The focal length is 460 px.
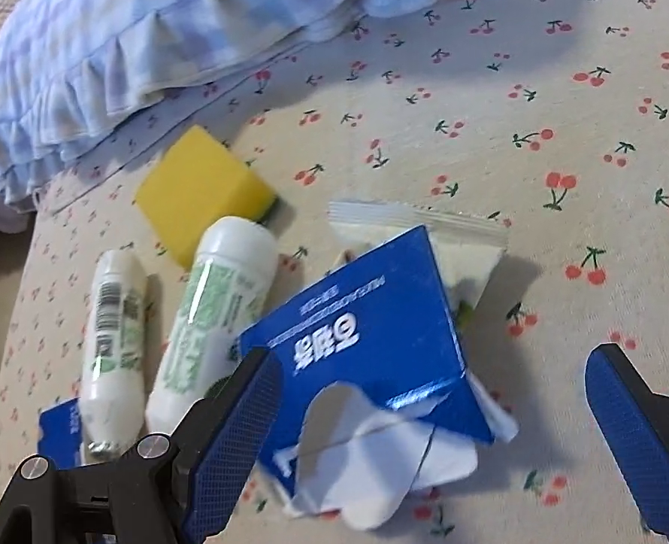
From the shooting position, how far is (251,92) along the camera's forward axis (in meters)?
0.305

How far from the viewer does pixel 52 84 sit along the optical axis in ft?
1.093

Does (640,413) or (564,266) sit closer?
(640,413)

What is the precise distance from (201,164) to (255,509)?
0.171 metres

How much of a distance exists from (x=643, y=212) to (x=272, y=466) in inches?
6.32

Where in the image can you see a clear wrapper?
(419, 227)

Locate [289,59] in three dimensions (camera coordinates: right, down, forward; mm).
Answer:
(-36, -140, 288)

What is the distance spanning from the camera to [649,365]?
4.71 inches

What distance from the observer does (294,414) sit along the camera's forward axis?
145 mm

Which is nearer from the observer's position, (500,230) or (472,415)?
(472,415)

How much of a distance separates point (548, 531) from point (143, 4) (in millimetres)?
339

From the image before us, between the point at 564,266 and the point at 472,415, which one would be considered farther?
the point at 564,266

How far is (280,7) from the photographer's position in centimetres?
23.7

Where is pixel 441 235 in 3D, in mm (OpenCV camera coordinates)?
(39, -13, 164)

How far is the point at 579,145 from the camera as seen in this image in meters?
0.165

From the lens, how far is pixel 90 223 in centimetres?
35.1

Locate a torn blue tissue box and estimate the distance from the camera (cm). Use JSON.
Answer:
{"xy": [373, 355], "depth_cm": 12.9}

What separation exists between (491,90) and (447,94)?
0.023m

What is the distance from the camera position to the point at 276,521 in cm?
16.5
